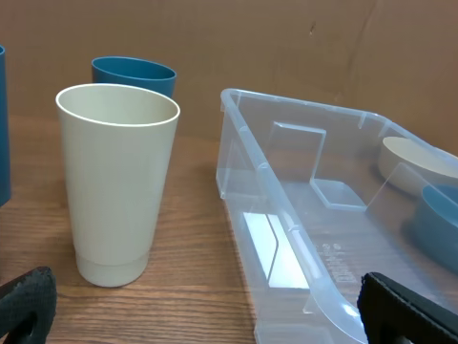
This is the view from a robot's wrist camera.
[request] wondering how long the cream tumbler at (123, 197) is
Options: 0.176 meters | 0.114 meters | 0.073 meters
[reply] 0.176 meters
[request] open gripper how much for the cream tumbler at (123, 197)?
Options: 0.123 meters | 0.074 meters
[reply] 0.074 meters
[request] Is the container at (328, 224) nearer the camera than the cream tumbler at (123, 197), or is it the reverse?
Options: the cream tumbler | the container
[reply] the cream tumbler
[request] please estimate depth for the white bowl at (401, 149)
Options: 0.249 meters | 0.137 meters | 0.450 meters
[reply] 0.450 meters
